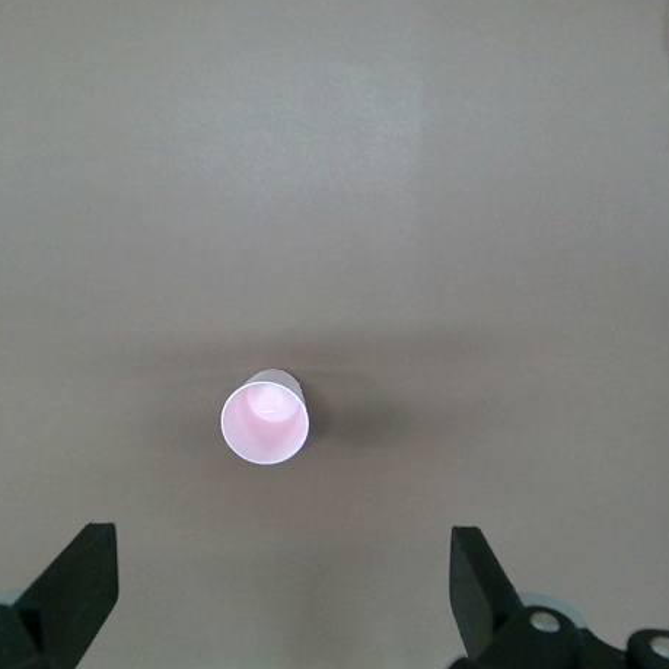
* **the cup sideways correction:** left 48mm
* **axial distance tip to the cup:** 397mm
